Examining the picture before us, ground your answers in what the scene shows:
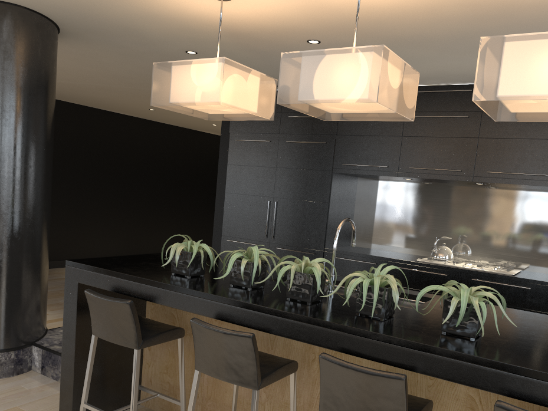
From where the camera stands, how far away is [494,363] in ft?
6.06

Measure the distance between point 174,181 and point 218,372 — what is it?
8691 mm

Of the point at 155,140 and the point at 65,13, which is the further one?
the point at 155,140

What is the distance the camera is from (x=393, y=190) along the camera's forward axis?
5.99 metres

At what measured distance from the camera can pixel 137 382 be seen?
276cm

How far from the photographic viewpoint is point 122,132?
9.59m

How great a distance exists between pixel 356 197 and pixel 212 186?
6.14 metres

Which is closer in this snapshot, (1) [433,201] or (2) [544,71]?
(2) [544,71]

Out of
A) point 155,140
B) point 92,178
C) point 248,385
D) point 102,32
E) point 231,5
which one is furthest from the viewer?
point 155,140

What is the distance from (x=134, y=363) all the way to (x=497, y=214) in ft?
13.5

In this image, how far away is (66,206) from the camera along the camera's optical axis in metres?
8.68

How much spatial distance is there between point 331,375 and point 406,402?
309mm

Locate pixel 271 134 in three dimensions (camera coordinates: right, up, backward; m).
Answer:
(-0.03, 0.81, -6.08)

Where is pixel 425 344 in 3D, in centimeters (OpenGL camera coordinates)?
(59, -53, -198)

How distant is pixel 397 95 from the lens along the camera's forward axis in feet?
8.65

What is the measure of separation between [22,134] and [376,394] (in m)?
3.19

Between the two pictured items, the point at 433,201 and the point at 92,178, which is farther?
the point at 92,178

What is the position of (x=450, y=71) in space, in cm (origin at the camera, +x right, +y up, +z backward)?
(149, 113, -455)

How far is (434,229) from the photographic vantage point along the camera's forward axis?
5732mm

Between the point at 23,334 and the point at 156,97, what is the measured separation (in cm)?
221

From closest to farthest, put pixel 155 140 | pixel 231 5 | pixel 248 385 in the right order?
pixel 248 385, pixel 231 5, pixel 155 140

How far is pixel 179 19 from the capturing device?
12.4 feet

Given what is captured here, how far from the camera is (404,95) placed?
8.93 feet
